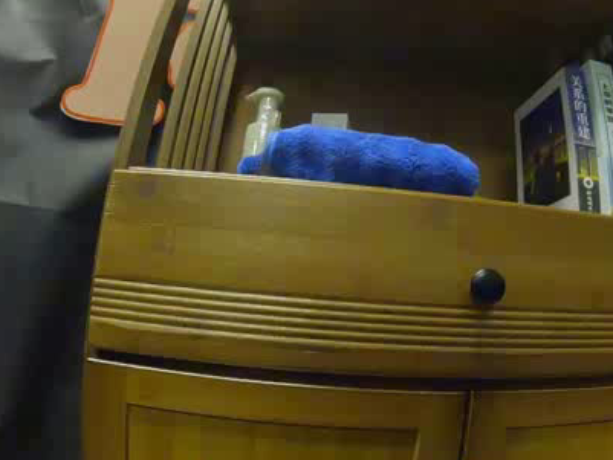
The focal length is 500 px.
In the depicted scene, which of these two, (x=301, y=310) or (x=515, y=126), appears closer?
(x=301, y=310)

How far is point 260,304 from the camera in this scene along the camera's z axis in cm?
32.3

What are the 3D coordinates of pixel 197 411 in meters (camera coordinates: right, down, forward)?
(-0.075, 0.138, 0.303)

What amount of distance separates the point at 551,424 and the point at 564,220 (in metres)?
0.181

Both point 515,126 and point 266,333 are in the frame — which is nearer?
point 266,333

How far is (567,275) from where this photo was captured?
1.102ft

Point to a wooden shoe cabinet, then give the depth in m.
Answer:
(411, 281), 0.331 m

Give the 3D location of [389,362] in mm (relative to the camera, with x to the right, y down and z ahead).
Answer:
(55, 102, 316)

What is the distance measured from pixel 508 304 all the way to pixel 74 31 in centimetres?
88.8

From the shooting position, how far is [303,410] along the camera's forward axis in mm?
308

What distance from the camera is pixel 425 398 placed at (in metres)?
0.314

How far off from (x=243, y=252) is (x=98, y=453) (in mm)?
196

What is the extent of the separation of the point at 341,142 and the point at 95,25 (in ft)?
2.262

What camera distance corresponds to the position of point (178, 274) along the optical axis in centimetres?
32.8

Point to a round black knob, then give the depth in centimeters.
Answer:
(486, 286), 31.8 centimeters

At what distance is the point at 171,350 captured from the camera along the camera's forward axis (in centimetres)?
31.3

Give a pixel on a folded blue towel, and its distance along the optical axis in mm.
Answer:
(366, 159), 384 mm

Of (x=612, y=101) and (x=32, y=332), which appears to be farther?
(x=32, y=332)

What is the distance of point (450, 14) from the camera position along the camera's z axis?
0.668m

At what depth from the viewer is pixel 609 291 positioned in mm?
334
